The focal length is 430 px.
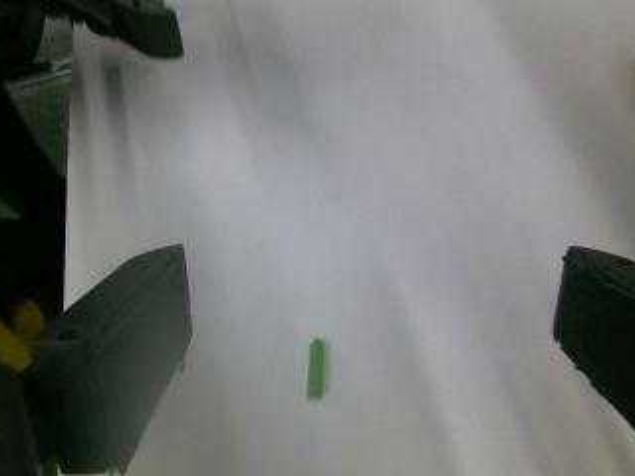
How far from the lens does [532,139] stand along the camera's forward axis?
23.0 cm

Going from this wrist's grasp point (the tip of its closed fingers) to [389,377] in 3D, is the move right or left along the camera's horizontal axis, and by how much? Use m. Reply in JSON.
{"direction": "right", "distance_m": 0.020}

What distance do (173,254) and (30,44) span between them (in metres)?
0.25

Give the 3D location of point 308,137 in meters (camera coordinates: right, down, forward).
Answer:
(-0.005, -0.057, 0.247)

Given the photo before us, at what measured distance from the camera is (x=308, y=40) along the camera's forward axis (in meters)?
0.27

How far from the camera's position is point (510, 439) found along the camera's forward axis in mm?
181

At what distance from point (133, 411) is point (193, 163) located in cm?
19.5

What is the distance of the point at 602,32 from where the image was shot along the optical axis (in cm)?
24.9

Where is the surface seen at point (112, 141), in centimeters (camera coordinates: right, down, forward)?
(-12.2, -5.8, 26.1)

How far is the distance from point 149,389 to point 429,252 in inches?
6.41

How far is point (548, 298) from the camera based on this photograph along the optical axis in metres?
0.20

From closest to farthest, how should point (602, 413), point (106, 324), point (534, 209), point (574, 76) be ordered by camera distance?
point (106, 324) → point (602, 413) → point (534, 209) → point (574, 76)

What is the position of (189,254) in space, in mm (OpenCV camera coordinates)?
(-67, 9, 230)

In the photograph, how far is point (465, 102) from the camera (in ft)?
0.80

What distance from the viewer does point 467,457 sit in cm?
18.1

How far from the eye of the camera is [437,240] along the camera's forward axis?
0.711 ft

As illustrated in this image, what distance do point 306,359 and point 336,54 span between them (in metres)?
0.18

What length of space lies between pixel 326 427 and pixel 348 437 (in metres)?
0.01

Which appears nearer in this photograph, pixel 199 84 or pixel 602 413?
pixel 602 413

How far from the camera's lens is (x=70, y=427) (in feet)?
0.20

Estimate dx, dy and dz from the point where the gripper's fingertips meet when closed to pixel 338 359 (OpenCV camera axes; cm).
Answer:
(-0.3, 5.1, 9.0)

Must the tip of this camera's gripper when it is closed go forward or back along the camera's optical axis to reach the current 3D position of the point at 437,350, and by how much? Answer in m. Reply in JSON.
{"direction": "forward", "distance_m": 0.086}

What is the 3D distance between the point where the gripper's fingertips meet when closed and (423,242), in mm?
113

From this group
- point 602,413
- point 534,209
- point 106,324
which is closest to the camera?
point 106,324

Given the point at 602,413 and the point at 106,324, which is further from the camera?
the point at 602,413

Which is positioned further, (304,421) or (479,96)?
(479,96)

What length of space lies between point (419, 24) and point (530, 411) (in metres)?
0.23
